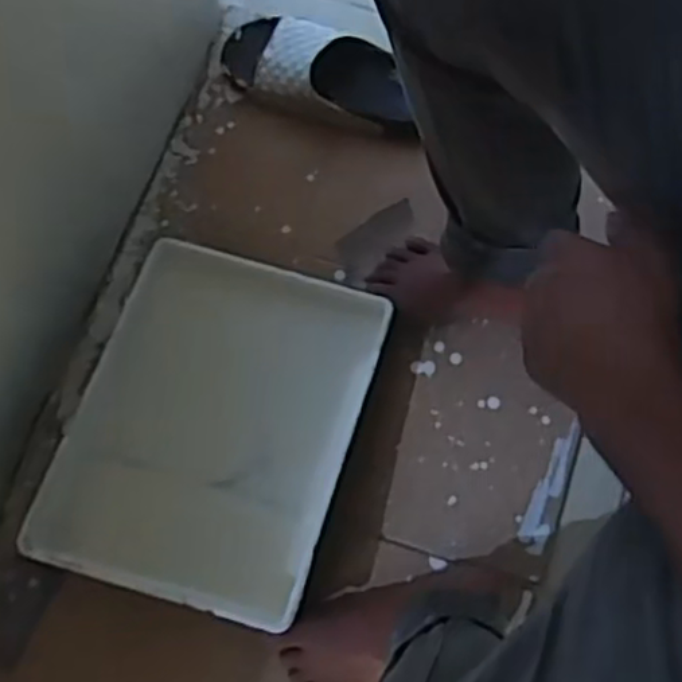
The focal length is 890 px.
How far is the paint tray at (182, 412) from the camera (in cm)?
95.2
